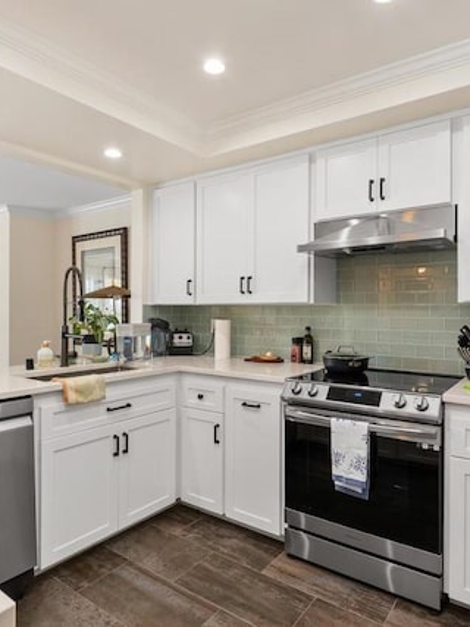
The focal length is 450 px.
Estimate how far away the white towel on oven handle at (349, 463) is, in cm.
215.0
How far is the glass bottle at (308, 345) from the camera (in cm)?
306.2
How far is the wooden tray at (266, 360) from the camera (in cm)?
310.7
